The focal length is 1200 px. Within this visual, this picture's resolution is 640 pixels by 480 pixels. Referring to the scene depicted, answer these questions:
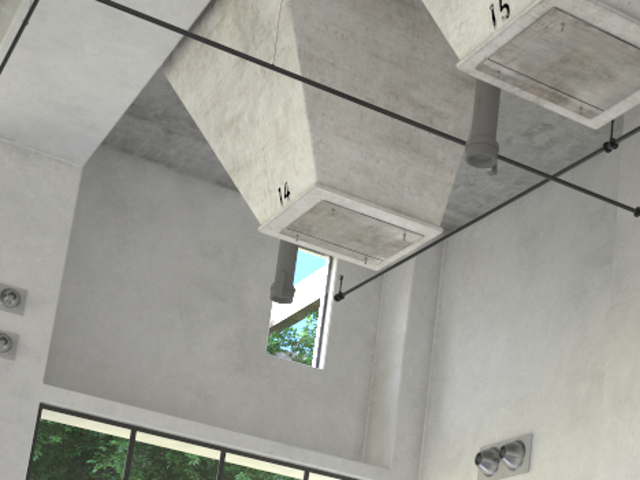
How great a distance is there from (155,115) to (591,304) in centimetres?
563

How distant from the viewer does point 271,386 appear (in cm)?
1579

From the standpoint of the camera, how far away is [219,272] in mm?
15971

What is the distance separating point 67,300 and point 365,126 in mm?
6048

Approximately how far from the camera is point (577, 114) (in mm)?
8564

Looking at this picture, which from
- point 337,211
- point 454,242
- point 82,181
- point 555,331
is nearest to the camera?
point 337,211

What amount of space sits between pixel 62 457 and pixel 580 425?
71.4ft

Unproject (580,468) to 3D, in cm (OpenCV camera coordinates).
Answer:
(277, 239, 1250)

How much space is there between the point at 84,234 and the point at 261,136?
17.2 feet

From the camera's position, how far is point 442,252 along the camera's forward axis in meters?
16.7

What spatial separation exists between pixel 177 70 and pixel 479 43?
4.91 meters

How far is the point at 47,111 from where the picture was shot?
13600 millimetres

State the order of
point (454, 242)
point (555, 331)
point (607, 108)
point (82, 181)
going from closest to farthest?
1. point (607, 108)
2. point (555, 331)
3. point (82, 181)
4. point (454, 242)

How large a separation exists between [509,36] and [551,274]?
6.71 m

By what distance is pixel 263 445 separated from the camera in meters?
14.6

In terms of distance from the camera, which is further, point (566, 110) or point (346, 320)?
point (346, 320)

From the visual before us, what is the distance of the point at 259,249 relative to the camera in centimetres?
1635

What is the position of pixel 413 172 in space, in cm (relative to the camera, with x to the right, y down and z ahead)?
(78, -54, 1029)

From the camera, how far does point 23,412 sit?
1339 centimetres

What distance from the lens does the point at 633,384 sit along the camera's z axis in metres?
11.5

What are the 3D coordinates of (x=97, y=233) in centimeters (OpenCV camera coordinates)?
(-276, -6, 1536)

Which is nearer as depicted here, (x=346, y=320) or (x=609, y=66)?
(x=609, y=66)

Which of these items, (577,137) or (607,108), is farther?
(577,137)
